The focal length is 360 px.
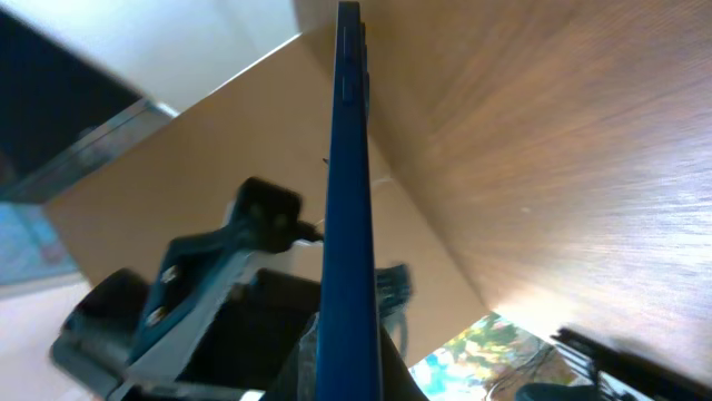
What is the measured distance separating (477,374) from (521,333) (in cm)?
41.4

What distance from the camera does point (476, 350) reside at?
98.12 inches

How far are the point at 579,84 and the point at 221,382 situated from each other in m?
0.27

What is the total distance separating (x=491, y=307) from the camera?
81.4 cm

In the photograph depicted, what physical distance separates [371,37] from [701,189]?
40.1 cm

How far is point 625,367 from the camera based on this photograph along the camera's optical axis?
1.259 ft

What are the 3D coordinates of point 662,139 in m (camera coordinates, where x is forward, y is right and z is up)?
(0.200, 0.173, 0.033)

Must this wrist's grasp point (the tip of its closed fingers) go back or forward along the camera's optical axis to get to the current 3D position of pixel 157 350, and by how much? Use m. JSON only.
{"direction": "forward", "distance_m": 0.055}

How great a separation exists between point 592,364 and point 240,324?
0.43 metres

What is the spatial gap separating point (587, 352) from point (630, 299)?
0.16 metres

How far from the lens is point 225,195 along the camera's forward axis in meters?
0.88

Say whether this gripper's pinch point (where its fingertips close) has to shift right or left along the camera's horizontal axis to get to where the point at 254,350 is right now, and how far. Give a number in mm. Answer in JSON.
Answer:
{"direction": "left", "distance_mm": 53}

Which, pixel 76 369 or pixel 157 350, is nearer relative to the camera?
pixel 157 350

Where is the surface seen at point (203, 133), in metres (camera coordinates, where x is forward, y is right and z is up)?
(0.883, -0.367, 0.162)

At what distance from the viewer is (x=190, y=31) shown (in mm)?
676

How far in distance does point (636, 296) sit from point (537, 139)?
16.0 cm

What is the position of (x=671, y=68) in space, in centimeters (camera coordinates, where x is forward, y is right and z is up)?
(17.4, 15.5, 6.4)

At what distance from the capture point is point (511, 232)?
46.5 cm

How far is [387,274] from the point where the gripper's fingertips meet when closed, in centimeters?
8.3

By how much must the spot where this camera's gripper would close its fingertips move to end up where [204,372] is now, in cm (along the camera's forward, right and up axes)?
(8.2, -7.3, -5.0)

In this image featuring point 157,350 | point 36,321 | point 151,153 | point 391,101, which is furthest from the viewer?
point 36,321

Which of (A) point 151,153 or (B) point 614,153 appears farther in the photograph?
(A) point 151,153

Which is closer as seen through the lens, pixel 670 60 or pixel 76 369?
pixel 670 60

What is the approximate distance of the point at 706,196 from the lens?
7.75 inches

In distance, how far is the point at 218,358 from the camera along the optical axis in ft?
0.60

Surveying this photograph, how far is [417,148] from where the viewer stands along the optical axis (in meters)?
0.60

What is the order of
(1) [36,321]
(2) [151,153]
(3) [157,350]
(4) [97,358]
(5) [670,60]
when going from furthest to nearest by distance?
(1) [36,321]
(2) [151,153]
(4) [97,358]
(5) [670,60]
(3) [157,350]
